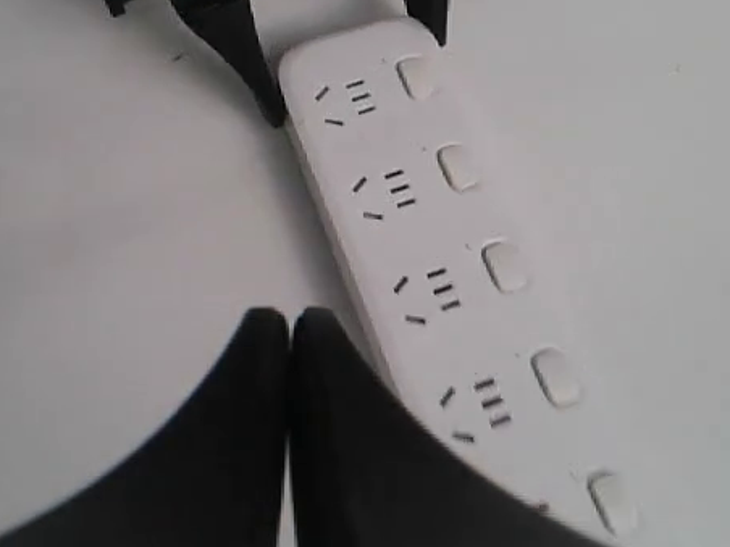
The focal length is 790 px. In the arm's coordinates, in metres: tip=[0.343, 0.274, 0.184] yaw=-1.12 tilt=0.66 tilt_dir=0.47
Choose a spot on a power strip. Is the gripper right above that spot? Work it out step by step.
Power strip: pixel (477, 354)
Spot straight below the gripper: (277, 424)
Error right in the picture ≈ 0.073 m
Error up in the picture ≈ 0.025 m
Picture right, in the arm's axes = (cos(yaw), sin(yaw)) = (cos(-1.12), sin(-1.12)) = (0.436, -0.900)
Picture up, in the arm's axes = (-sin(yaw), cos(yaw)) = (0.900, 0.436)
Move = error right × picture right + error up × picture up = 0.073 × (0.436, -0.900) + 0.025 × (0.900, 0.436) = (0.054, -0.055) m
Target = tip + move = (0.343, 0.274) + (0.054, -0.055) = (0.397, 0.219) m
Distance to move = √(0.054² + (-0.055)²) = 0.077 m
Lined up (within 0.02 m)? 0.077 ≥ 0.02, so no
